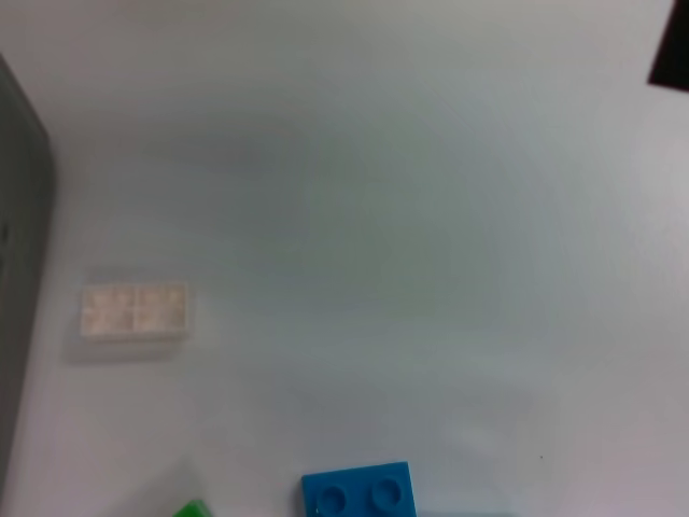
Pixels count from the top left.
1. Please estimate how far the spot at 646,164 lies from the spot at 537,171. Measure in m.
Approximately 0.039 m.
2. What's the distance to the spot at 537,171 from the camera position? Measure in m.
Looks like 0.232 m.
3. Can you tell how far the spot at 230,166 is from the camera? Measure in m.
I'd estimate 0.228 m.
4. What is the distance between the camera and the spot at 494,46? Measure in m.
Maybe 0.248 m.
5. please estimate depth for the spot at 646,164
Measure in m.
Looks like 0.235 m.
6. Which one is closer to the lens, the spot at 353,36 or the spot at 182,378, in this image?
The spot at 182,378 is closer.
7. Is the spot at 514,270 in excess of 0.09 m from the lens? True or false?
true
